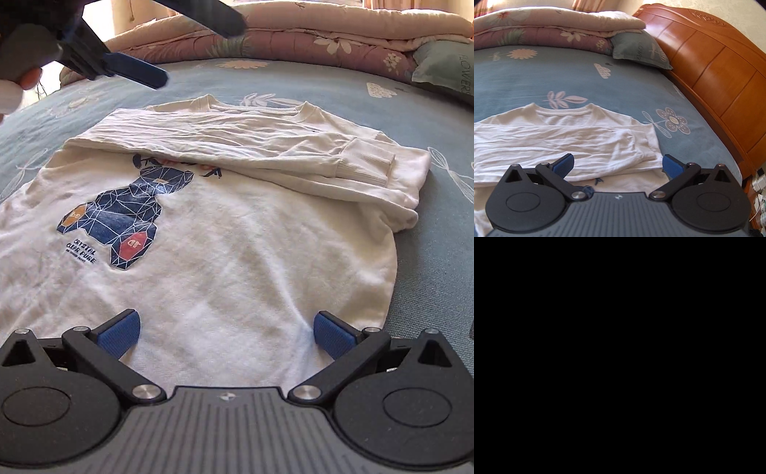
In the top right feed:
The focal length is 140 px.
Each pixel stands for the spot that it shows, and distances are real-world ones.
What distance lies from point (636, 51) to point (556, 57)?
1.423ft

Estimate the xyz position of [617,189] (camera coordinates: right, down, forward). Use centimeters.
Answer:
(-0.3, 12.4, 23.3)

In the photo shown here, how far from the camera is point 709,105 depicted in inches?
25.52

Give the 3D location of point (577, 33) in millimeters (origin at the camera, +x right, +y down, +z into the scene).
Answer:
(-231, -506, 623)

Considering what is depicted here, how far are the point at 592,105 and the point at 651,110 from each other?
235 millimetres

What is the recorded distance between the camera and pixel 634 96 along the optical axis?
506 millimetres

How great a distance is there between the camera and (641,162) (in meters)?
0.28

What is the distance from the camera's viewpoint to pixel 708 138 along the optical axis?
1.685ft

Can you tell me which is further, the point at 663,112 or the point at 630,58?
the point at 630,58

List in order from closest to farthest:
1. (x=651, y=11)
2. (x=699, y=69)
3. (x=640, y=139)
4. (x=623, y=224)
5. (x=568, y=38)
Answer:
1. (x=623, y=224)
2. (x=640, y=139)
3. (x=568, y=38)
4. (x=699, y=69)
5. (x=651, y=11)

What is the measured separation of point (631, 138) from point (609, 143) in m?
0.06

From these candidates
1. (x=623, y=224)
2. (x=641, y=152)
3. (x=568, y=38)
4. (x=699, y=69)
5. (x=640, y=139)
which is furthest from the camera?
(x=699, y=69)

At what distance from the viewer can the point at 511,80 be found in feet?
1.02

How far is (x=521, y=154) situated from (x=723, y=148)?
0.77 meters

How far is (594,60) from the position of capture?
2.025ft

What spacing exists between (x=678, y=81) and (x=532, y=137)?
0.86m

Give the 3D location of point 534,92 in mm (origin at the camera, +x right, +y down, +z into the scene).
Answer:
(-234, -86, 323)

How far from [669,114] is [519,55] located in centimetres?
69.4

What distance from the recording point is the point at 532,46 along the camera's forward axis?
521 mm

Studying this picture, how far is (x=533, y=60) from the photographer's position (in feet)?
1.41

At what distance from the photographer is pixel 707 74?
64.4 centimetres

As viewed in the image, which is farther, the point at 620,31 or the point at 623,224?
the point at 620,31

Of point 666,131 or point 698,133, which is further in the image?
point 698,133
